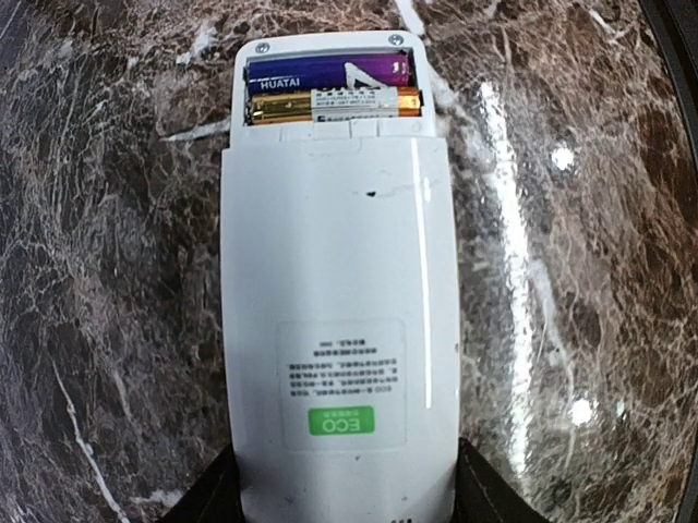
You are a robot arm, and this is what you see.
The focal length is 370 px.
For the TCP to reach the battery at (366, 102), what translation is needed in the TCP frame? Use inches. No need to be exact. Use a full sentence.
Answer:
The fingertips will meet the battery at (366, 102) after a gripper-frame move of 0 inches to the right, 3 inches up and 1 inch forward.
